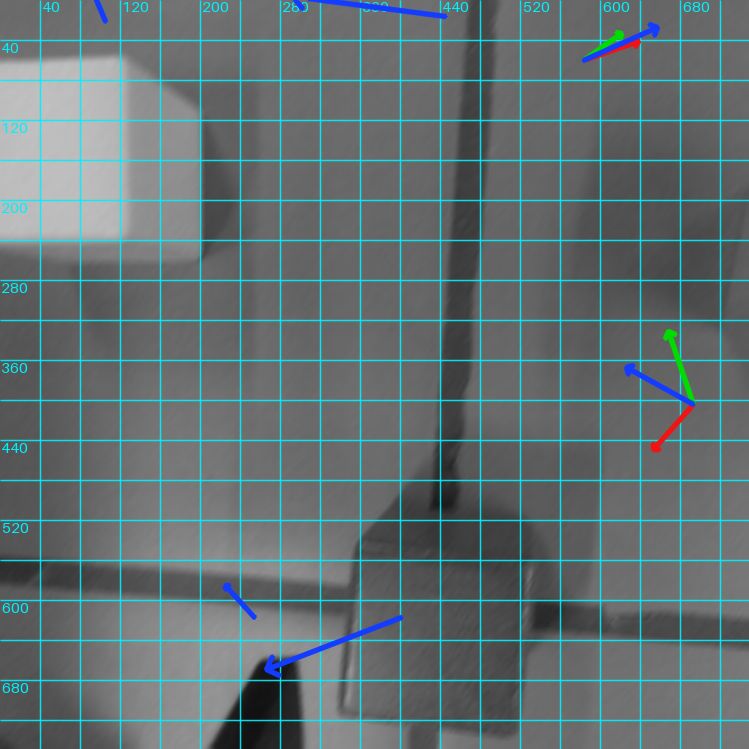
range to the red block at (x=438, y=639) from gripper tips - 0.049 m
